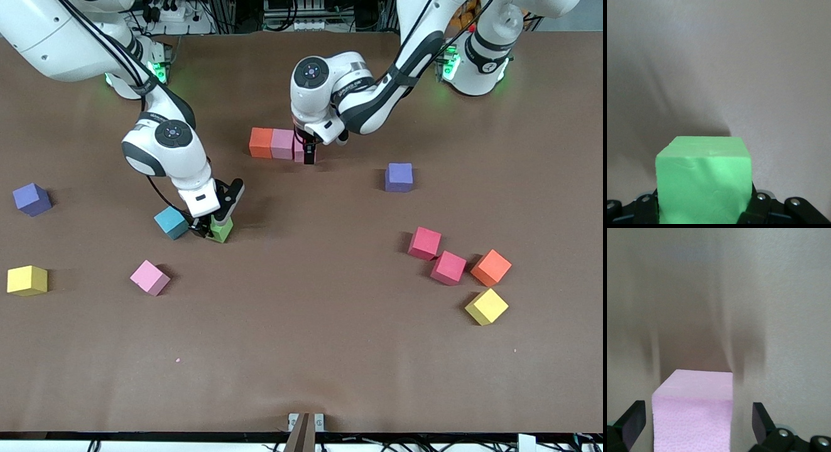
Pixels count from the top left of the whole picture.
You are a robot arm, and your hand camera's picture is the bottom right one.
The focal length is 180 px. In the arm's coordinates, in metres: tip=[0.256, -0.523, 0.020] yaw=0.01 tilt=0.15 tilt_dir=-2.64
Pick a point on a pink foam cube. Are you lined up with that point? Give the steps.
Pink foam cube: pixel (692, 411)
Where the gripper would land: (699, 411)
Error right in the picture ~ 0.003 m
Error up in the picture ~ 0.022 m
Picture right, in the arm's axes = (cos(yaw), sin(yaw)) = (cos(0.01), sin(0.01)) = (1.000, 0.010)
Picture up, in the arm's axes = (-sin(yaw), cos(yaw)) = (-0.010, 1.000)
Move = error right * picture right + error up * picture up = 0.003 * (1.000, 0.010) + 0.022 * (-0.010, 1.000) = (0.003, 0.022) m
Target = tip + move = (0.256, -0.523) + (0.003, 0.022) = (0.259, -0.501) m
Distance to move = sqrt(0.003**2 + 0.022**2) = 0.022 m
Lined up (within 0.02 m)? 0.022 >= 0.02, so no
